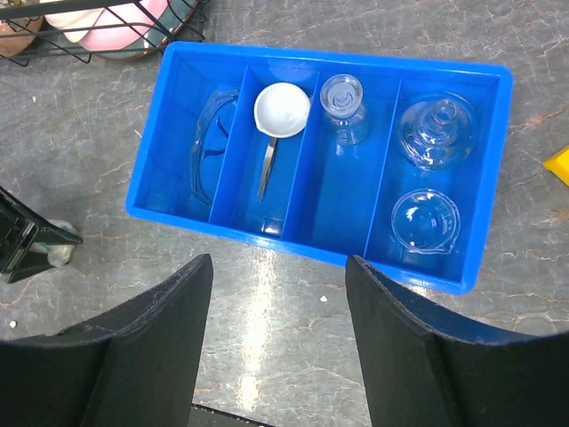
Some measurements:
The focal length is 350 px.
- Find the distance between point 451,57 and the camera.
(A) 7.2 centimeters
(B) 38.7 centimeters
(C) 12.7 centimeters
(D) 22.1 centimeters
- B
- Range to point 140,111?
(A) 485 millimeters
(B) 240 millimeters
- A
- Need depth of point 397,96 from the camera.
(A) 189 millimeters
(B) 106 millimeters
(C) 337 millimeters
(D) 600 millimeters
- C
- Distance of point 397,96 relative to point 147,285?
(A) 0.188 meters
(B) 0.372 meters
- B
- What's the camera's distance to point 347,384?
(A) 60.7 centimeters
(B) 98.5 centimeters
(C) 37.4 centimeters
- C
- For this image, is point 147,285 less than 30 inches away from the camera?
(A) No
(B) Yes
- B
